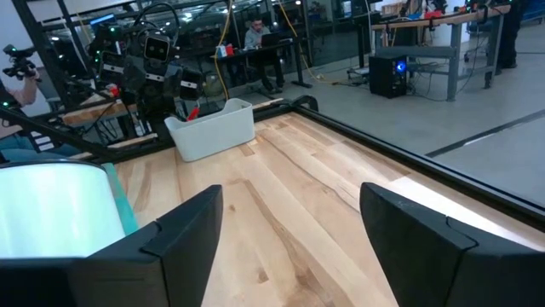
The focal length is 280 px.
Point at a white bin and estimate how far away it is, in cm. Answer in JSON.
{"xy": [205, 136], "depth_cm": 60.2}
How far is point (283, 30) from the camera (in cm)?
474.5
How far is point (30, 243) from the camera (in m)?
0.15
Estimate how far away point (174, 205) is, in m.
0.46
